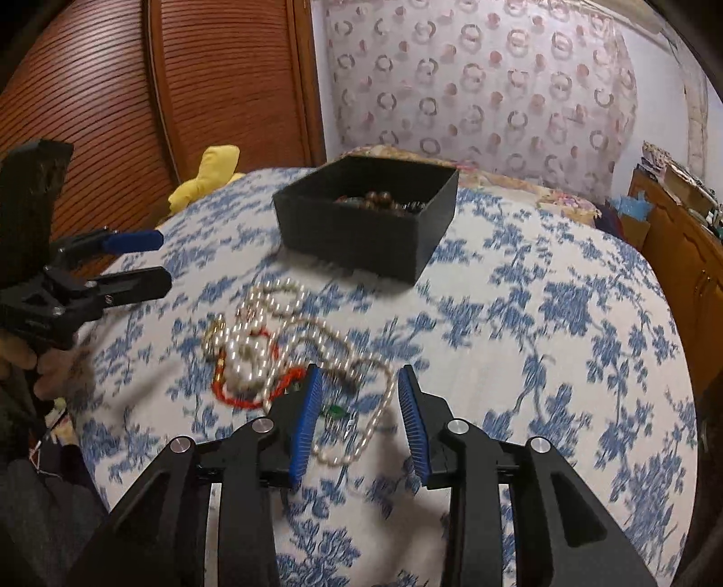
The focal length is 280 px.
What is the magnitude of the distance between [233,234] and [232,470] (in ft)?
0.94

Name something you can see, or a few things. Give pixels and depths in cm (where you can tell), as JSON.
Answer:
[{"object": "black open box", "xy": [362, 226], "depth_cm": 18.9}, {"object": "wooden slatted door", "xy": [136, 90]}, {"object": "red bead strand", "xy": [245, 402]}, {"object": "yellow plush toy", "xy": [208, 176], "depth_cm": 57.1}, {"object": "pearl strand", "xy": [374, 421]}]

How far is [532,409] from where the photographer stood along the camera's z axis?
126mm

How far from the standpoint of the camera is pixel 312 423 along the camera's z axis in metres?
0.09

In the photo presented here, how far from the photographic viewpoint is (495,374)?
14.6 centimetres

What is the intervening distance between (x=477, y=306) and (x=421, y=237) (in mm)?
62

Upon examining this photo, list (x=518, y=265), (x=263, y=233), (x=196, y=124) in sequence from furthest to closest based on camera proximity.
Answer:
(x=196, y=124) > (x=263, y=233) > (x=518, y=265)

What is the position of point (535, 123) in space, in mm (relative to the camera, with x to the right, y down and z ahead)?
(1185, -1230, 1303)

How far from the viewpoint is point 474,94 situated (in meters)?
1.38

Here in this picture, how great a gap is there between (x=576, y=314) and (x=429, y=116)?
2041 millimetres

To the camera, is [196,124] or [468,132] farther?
[468,132]

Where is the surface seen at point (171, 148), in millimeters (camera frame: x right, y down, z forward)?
(-606, -501, 638)

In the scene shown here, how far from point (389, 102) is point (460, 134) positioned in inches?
22.95

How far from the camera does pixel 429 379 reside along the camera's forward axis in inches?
5.85

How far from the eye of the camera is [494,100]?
52.90 inches

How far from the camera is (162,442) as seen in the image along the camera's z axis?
12.2 centimetres

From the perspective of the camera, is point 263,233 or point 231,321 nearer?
point 231,321

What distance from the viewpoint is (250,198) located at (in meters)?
0.37
